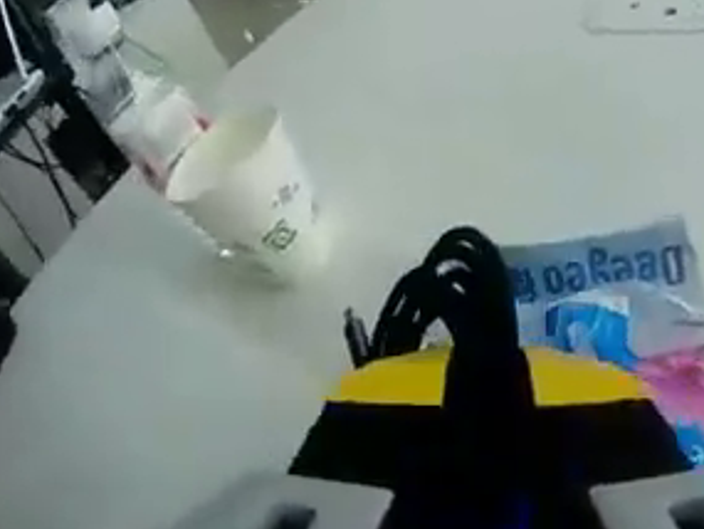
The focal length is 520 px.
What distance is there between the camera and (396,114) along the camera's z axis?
0.40 metres

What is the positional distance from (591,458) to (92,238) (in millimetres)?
574

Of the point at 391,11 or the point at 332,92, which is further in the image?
the point at 391,11

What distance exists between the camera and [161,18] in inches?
67.26

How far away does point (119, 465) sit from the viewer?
303mm

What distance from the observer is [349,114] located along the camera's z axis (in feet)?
1.44

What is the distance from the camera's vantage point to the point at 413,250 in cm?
30.1

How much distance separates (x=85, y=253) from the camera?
0.53 meters

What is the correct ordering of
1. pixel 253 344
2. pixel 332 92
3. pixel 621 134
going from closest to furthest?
pixel 621 134 < pixel 253 344 < pixel 332 92

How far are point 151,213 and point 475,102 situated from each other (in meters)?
0.34

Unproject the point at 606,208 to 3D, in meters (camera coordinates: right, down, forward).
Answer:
(0.131, -0.026, 0.248)

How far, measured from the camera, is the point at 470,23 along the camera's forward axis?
17.83 inches

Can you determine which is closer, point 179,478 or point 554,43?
point 179,478

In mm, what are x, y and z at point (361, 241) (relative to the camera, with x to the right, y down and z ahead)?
(6, -15, 329)

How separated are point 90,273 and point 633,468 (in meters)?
0.52

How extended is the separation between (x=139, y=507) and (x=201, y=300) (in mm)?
158

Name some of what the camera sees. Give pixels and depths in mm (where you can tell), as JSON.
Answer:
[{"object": "paper cup", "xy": [255, 194], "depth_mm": 293}, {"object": "black cable", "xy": [465, 273]}, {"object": "blue packet", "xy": [648, 315]}]

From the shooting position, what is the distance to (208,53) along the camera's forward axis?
1.86 m
